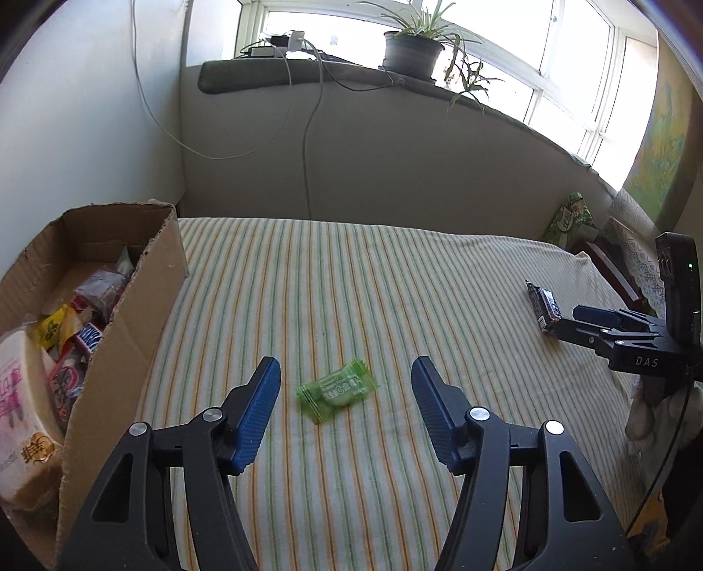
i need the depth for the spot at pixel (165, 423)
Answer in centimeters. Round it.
Maybe 12 centimeters.
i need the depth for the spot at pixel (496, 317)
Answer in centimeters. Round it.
23 centimeters from the camera.
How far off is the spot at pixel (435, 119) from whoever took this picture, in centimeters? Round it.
Somewhere near 50 centimeters.
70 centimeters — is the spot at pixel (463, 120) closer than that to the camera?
yes
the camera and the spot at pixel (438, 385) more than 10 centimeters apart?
no
